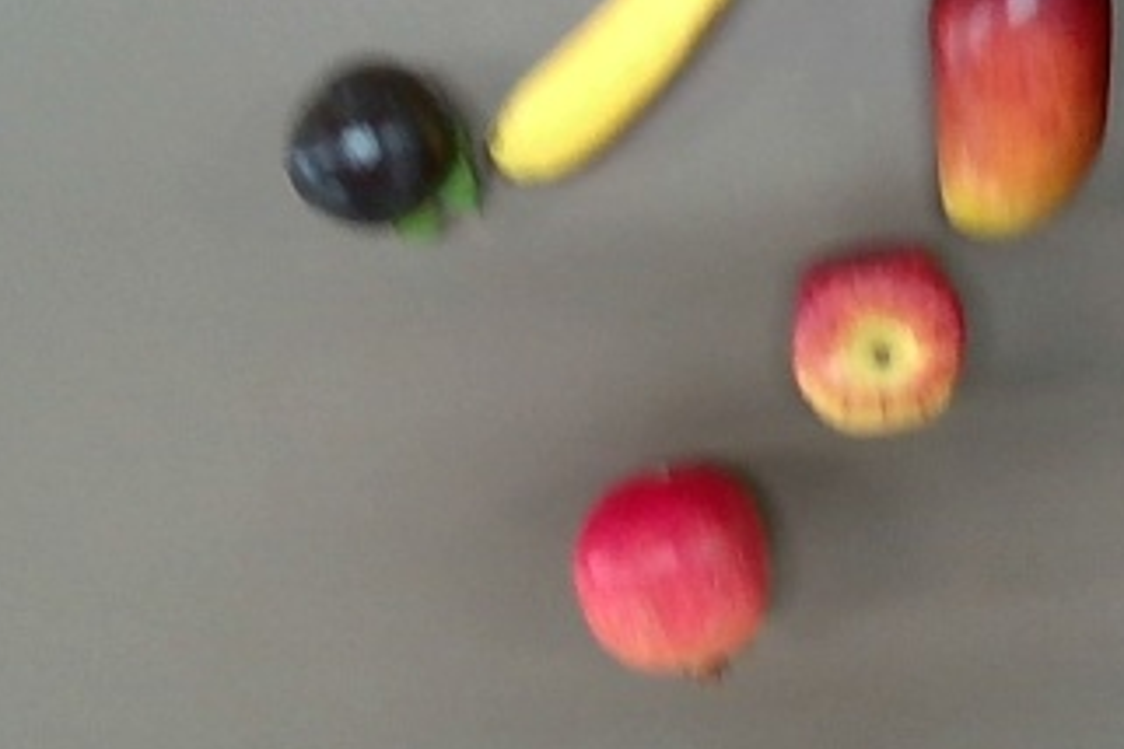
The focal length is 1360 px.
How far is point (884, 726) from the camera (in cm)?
58.8
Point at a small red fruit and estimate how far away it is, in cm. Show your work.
Pixel: (674, 551)
Endpoints: (672, 463), (672, 673)
Size in the image = 673 - 463 = 210 px
Actual size ≈ 8.0 cm
Distance from the camera = focal length * actual size / size in the image = 1360 * 8.0 / 210 = 51.8 cm
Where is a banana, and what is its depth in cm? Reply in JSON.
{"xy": [590, 89], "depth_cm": 48.2}
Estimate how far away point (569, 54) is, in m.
0.483
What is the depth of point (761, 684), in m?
0.585
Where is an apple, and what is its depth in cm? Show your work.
Pixel: (877, 344)
Endpoints: (878, 250), (878, 432)
Size in the image = 432 - 250 = 182 px
Actual size ≈ 6.5 cm
Distance from the camera = focal length * actual size / size in the image = 1360 * 6.5 / 182 = 48.6 cm
